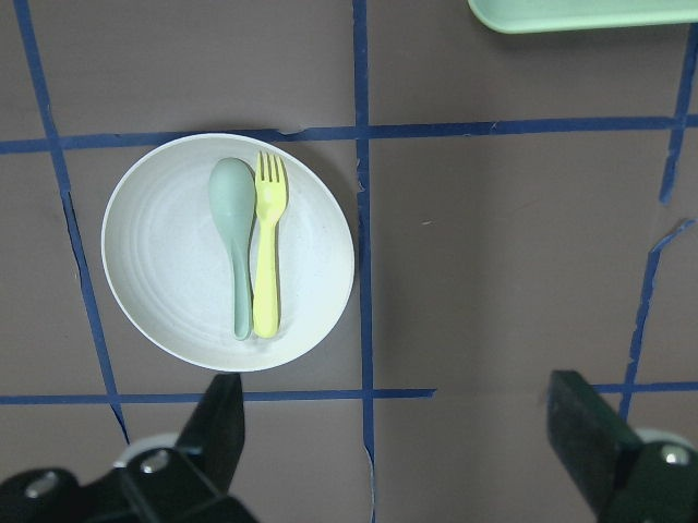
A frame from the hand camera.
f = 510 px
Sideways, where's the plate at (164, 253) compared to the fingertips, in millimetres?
179 mm left
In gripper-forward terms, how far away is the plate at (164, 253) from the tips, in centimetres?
26.5 cm
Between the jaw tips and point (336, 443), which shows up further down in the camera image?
point (336, 443)
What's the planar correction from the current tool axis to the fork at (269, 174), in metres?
0.084 m left; 0.054 m up
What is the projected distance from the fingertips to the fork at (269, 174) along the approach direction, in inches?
9.6 in
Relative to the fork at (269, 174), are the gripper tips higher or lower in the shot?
lower
